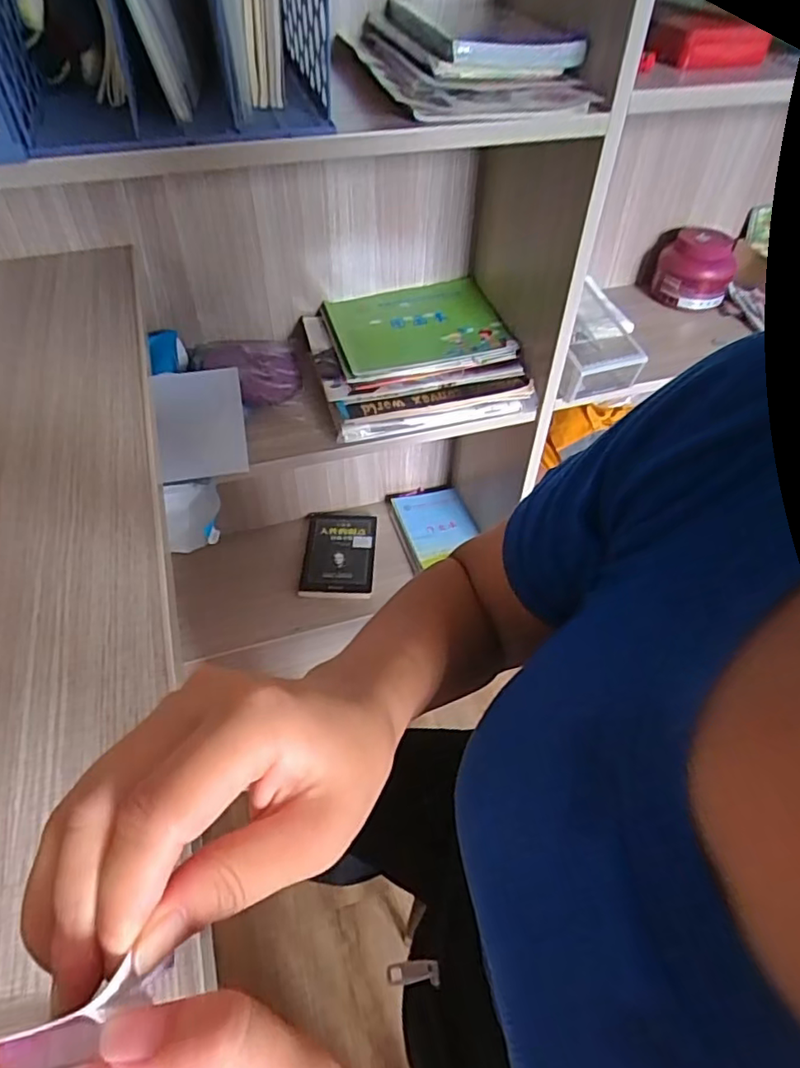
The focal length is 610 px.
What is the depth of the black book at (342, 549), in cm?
123.5
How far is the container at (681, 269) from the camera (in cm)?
108.7
